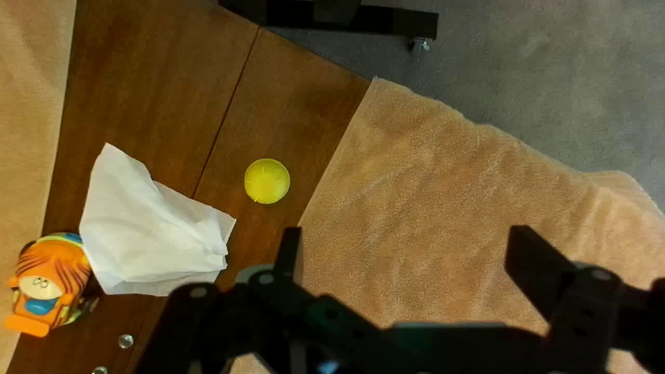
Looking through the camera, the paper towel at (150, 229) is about 49.9 centimeters away.
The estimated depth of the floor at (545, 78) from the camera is 128.4 centimeters.
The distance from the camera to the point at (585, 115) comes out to 131.6 centimeters.
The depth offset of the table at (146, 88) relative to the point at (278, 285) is 35.9 centimeters.
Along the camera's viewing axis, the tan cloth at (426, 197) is 52.1 centimeters out.
